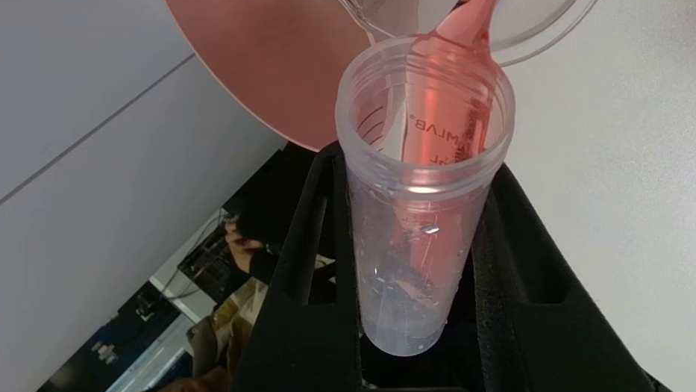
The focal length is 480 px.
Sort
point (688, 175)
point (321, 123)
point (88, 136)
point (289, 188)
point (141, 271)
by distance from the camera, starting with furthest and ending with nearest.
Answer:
point (289, 188)
point (141, 271)
point (88, 136)
point (321, 123)
point (688, 175)

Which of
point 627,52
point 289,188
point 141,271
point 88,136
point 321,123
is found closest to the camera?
point 627,52

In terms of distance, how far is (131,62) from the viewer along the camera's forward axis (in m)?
0.374

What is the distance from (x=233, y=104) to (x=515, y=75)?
1.282 feet

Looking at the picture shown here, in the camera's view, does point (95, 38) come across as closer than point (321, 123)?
No

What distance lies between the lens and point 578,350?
6.9cm

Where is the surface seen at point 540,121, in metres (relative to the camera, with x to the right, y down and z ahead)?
(0.106, -0.041, 0.259)

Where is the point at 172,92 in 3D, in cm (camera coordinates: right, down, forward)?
(-16.0, -9.6, 44.3)

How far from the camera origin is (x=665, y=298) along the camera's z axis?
0.981ft

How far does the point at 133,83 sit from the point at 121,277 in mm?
308

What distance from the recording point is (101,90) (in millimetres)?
367

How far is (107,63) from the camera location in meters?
0.354

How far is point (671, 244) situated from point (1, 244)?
46.8 centimetres

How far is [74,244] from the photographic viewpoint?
470mm

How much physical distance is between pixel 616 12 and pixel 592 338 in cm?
17.0

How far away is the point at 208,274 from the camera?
6.387 ft

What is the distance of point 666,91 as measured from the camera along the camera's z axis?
200mm

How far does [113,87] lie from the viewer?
1.230ft

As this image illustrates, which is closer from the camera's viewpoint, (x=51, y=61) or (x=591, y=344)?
(x=591, y=344)

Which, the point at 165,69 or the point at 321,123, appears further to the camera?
the point at 165,69

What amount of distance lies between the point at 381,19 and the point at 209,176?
0.501 meters

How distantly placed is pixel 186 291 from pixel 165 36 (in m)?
1.730

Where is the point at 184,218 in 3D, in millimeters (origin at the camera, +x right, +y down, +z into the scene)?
(-218, 29, 657)
